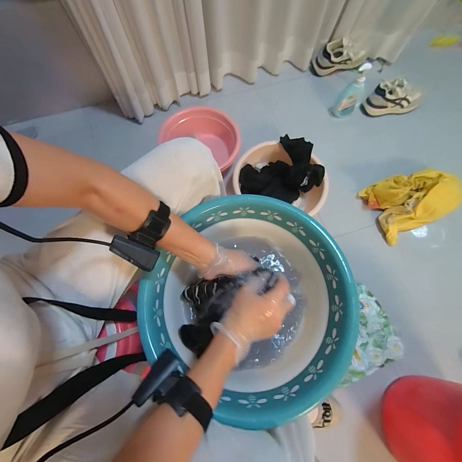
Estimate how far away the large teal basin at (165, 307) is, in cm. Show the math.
Edges: (249, 195), (249, 430)
Actual size across the view ~ 47.5 cm
Size in pixels = 430 - 195 = 235 px
Focal length ~ 220 px
Distance from the camera = focal length * actual size / size in pixels = 220 * 47.5 / 235 = 44.5 cm
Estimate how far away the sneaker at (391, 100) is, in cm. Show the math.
Edges: (362, 102), (421, 95)
Actual size across the view ~ 27.0 cm
Size in pixels = sqrt((421 - 362)**2 + (102 - 95)**2) = 59 px
Distance from the camera = focal length * actual size / size in pixels = 220 * 27.0 / 59 = 100.7 cm
